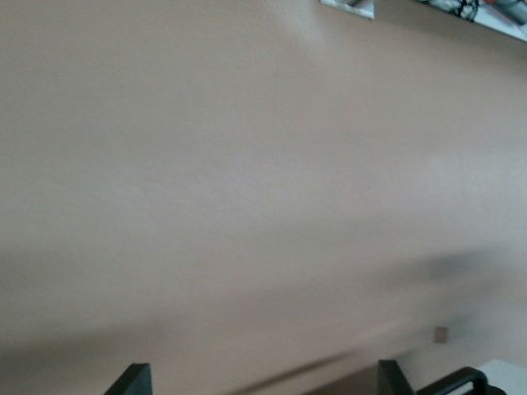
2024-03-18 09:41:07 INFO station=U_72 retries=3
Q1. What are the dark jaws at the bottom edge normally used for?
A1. They are normally used to grip and hold objects.

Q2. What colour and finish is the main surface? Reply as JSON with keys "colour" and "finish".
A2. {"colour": "beige", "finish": "slightly shiny"}

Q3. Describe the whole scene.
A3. A mostly bare, beige surface with soft reflections and shadows fills the view. Dark gripper parts show along the bottom edge, and a few partly visible items sit at the top right. A small brownish square is near the lower right.

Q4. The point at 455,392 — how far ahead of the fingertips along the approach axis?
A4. 17.8 centimetres

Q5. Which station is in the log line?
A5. The station in the log line is U_72.

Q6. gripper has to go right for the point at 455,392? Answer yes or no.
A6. yes

